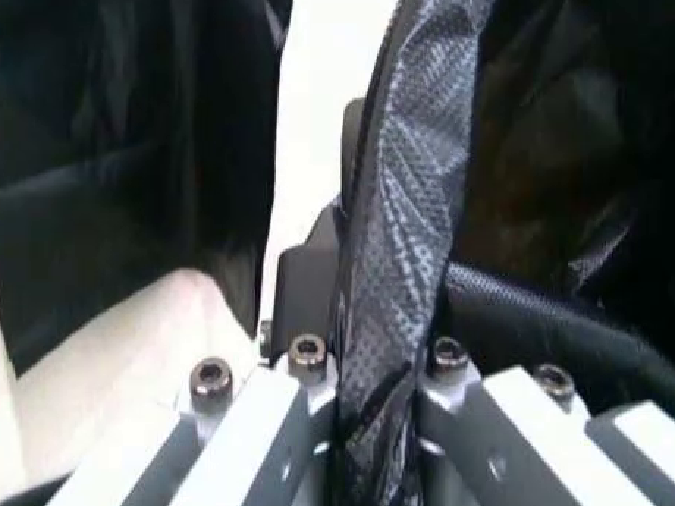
- true distance point [176, 88] to point [47, 379] (centimeters): 25.2
- depth reading for point [24, 417] (centimeters): 45.2
- nearer the camera, point [22, 123] or point [176, 88]: point [22, 123]
- point [483, 421] distance from viewpoint (centimeters): 8.1
- depth order point [47, 379] vs point [414, 370] - farther: point [47, 379]
